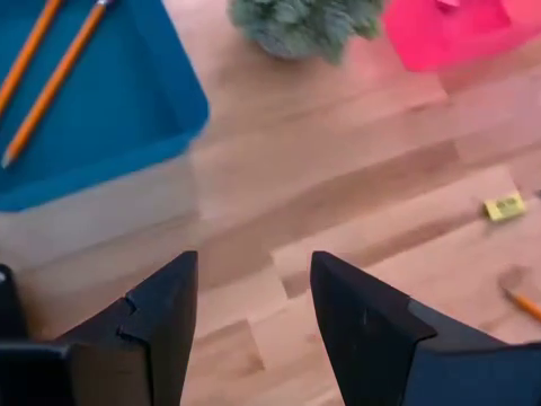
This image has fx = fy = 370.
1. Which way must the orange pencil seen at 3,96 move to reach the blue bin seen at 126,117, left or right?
right
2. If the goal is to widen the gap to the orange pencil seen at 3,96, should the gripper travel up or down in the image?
down
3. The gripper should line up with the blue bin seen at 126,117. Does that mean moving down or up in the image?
up
